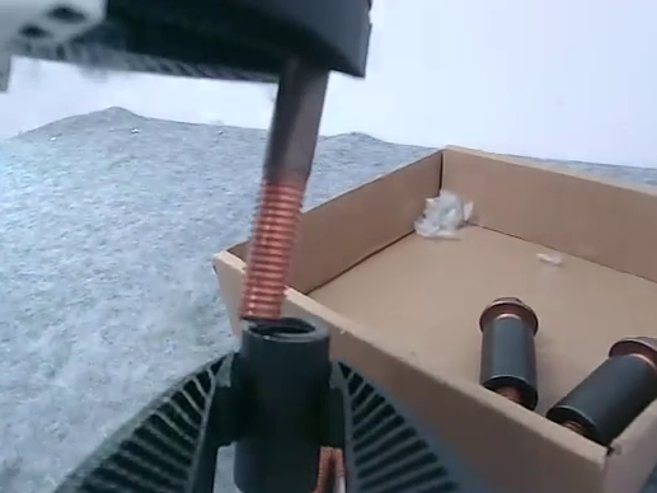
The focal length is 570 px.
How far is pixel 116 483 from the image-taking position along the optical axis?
0.08 metres

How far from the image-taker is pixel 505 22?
0.40 meters

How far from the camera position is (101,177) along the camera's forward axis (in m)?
0.47

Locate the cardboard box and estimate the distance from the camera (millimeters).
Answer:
(404, 356), 161 millimeters

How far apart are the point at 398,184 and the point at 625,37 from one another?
189mm

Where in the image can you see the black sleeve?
(277, 362)

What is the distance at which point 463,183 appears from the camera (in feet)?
1.01

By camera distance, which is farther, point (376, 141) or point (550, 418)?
point (376, 141)

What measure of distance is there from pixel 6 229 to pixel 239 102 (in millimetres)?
256

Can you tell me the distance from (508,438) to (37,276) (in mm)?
271

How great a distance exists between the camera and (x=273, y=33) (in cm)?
9.4

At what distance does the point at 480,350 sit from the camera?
0.23 meters

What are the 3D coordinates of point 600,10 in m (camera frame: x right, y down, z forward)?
(0.169, -0.146, 0.362)

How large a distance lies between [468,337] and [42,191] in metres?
0.36

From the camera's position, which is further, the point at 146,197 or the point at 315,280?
the point at 146,197

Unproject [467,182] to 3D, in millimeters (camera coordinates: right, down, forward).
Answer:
(73, -34, 304)

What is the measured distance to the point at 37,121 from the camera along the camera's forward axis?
783 mm

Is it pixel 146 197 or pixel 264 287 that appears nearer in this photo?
pixel 264 287

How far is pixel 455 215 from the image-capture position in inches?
12.06
